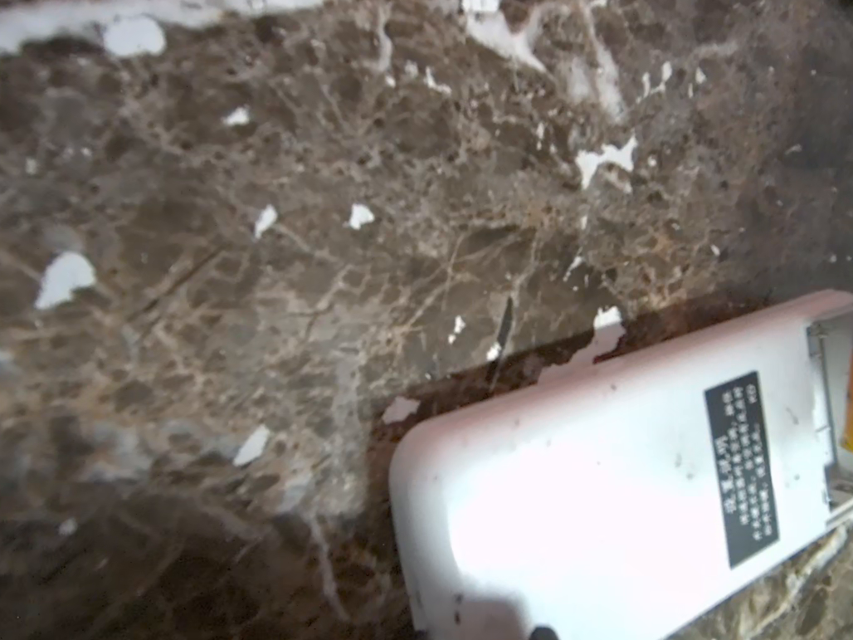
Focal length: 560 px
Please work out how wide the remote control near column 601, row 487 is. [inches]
2.1 inches
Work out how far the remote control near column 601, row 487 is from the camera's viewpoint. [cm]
10.3 centimeters
